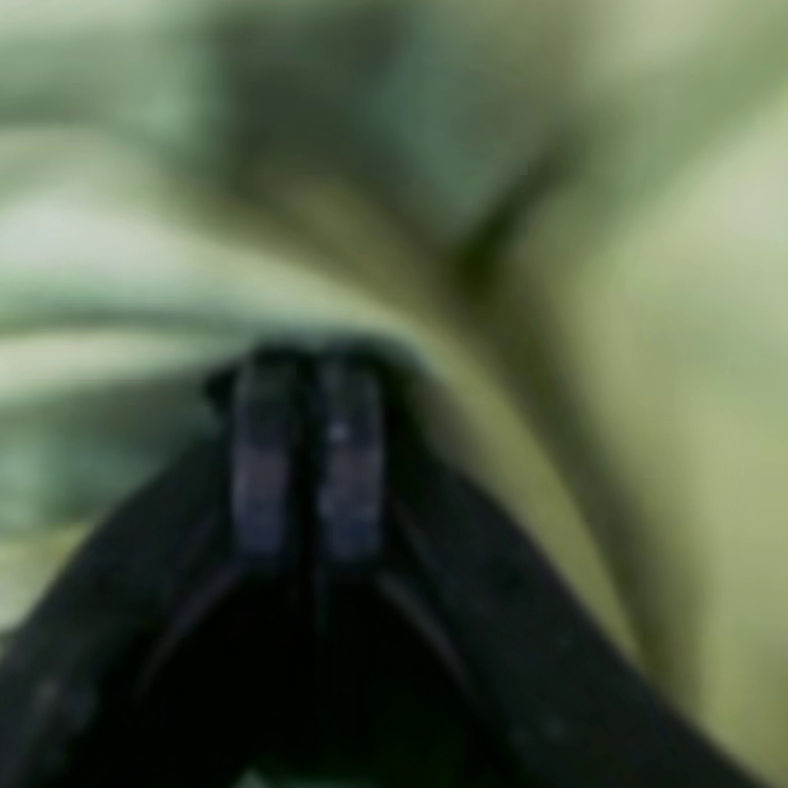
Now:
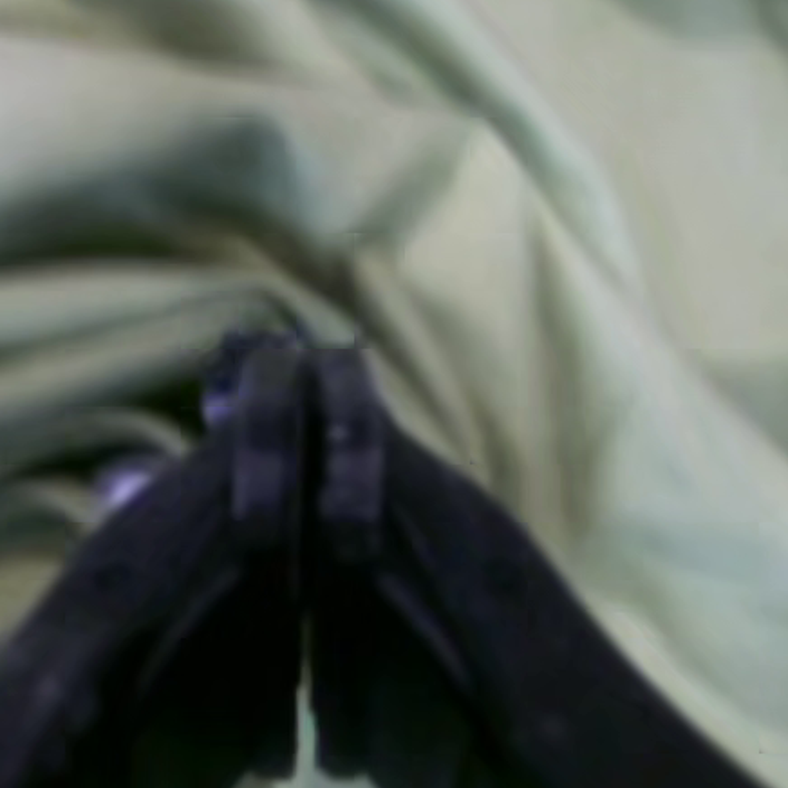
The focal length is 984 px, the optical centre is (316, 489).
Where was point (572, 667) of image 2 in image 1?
on the gripper
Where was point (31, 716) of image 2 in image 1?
on the gripper
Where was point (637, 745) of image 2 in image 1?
on the gripper
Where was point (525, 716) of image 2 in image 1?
on the gripper
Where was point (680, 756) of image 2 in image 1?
on the gripper
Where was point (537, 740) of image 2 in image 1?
on the gripper
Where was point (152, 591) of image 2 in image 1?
on the gripper
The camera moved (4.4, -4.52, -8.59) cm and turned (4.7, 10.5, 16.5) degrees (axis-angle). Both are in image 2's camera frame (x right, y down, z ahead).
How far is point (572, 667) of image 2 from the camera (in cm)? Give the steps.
In image 1: it moves with the camera, so can't triangulate
Depth by eye: about 7.2 cm
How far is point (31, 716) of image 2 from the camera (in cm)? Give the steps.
In image 1: it moves with the camera, so can't triangulate
Depth by eye: about 6.9 cm
